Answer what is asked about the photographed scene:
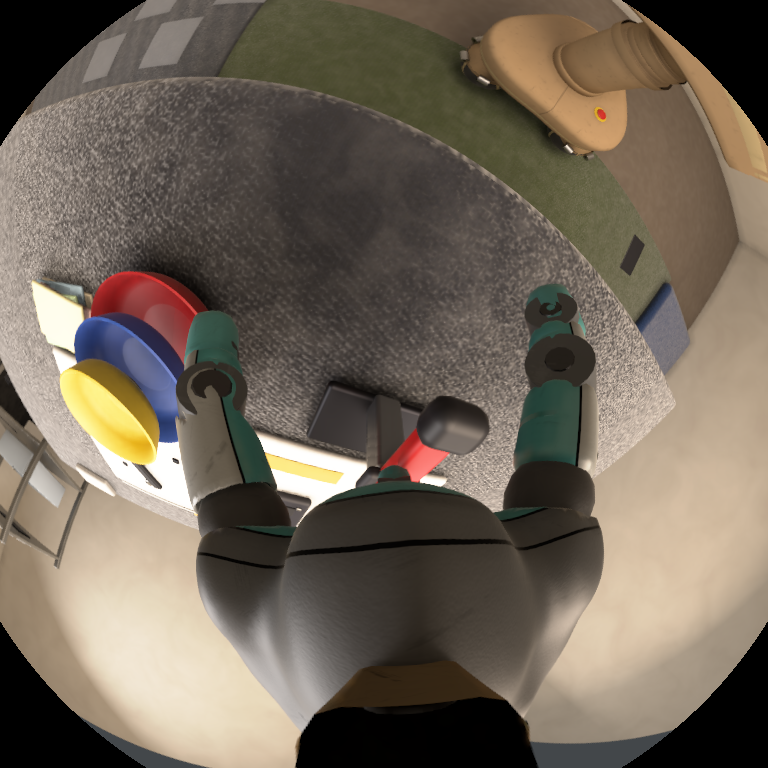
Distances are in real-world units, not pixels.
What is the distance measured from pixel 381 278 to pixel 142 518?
253.6 centimetres

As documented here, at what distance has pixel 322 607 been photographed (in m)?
0.02

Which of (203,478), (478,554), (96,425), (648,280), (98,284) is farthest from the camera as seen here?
(648,280)

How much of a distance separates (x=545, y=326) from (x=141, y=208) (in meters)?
0.32

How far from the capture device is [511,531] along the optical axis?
42 millimetres

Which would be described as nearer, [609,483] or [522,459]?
[522,459]

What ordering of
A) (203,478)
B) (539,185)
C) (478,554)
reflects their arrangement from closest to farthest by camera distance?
(478,554)
(203,478)
(539,185)

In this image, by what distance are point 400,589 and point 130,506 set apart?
2.65 metres

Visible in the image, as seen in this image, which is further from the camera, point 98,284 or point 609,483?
point 609,483

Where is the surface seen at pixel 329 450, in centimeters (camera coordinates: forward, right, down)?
(36.8, -7.6, 9.3)

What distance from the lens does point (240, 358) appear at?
26.0 centimetres

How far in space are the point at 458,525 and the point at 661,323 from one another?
1.83m

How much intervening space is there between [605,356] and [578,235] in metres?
0.88

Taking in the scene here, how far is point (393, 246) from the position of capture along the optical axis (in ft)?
0.65

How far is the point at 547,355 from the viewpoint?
71 millimetres

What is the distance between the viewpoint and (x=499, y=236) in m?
0.19

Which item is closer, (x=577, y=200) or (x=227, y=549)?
(x=227, y=549)

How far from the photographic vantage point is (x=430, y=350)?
266 mm

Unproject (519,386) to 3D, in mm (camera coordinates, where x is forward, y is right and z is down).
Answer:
(304, 165, 3)

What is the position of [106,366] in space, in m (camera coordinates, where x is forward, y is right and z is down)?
(0.121, -0.197, -0.012)

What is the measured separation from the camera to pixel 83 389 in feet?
0.44

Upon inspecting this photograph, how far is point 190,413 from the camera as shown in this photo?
0.197 ft

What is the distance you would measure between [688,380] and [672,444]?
0.45 metres
